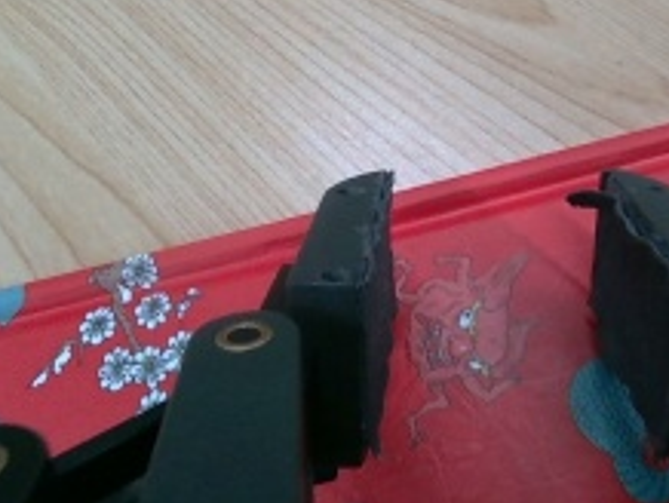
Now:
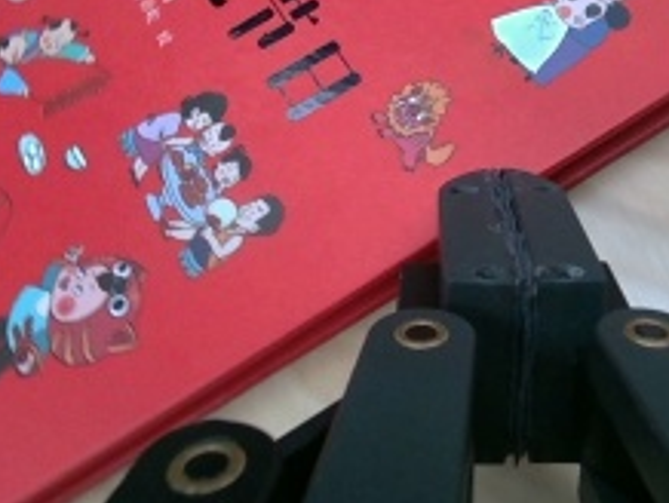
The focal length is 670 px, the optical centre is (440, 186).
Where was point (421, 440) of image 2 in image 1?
on the gripper
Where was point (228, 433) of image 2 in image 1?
on the gripper
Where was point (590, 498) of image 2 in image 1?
on the gripper
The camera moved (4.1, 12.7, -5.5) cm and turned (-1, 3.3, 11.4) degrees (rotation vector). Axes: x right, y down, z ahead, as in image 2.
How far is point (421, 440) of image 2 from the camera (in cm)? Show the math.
Match in image 1: it moves with the camera, so can't triangulate
Estimated depth ≈ 5.3 cm
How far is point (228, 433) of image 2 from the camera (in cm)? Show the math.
Match in image 1: it moves with the camera, so can't triangulate
Estimated depth ≈ 5.7 cm
